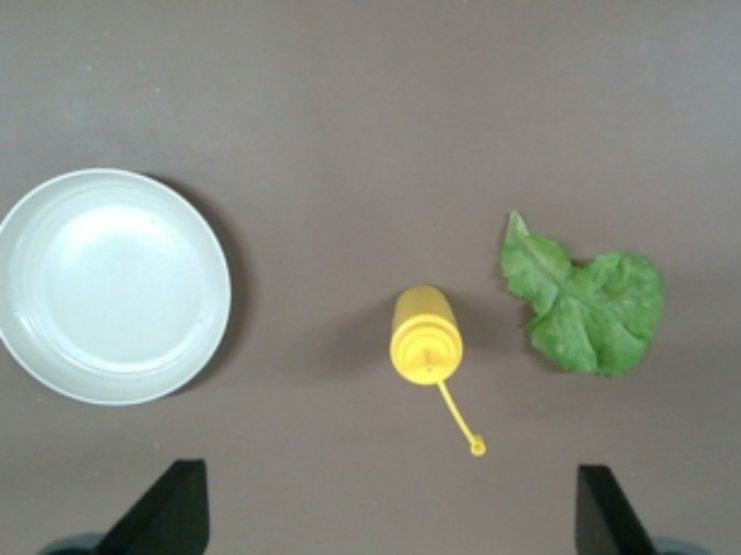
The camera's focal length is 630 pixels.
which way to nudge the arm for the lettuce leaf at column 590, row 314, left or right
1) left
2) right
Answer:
2
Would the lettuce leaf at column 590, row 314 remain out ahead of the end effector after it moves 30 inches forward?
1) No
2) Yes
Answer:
1
